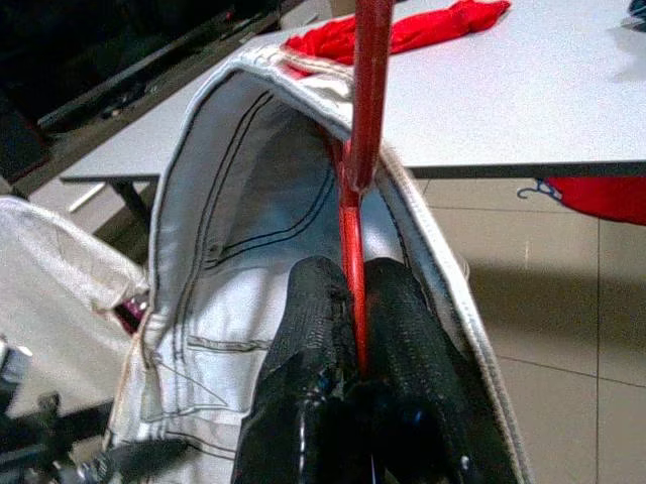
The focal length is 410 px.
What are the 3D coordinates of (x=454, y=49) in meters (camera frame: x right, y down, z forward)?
(0.183, -0.266, 0.571)

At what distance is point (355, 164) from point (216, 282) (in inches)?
4.01

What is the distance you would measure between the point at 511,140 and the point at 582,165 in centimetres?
6.7

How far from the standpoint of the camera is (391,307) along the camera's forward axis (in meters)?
0.071

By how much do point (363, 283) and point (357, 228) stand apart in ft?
0.043

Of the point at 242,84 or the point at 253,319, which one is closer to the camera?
the point at 242,84

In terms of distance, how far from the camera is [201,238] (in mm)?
147

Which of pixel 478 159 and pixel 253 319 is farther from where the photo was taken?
pixel 478 159

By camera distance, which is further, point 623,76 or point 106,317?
point 106,317

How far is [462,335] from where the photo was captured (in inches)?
2.84

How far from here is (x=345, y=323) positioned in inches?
2.72

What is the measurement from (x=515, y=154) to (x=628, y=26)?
0.270 m

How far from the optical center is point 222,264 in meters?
0.156

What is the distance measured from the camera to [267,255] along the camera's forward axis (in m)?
0.155

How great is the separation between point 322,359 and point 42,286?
70.7 centimetres

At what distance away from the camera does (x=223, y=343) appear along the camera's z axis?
0.533ft

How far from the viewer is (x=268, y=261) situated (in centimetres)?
15.6

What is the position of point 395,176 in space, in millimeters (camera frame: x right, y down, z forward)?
(14, -12, 82)

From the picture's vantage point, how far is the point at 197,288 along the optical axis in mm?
157

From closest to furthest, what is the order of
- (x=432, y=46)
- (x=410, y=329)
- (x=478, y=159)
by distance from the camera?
1. (x=410, y=329)
2. (x=478, y=159)
3. (x=432, y=46)

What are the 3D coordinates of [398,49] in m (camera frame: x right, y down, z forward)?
(0.114, -0.295, 0.634)

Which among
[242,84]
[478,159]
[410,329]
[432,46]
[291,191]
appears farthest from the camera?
[432,46]

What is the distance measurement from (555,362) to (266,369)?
0.981 metres
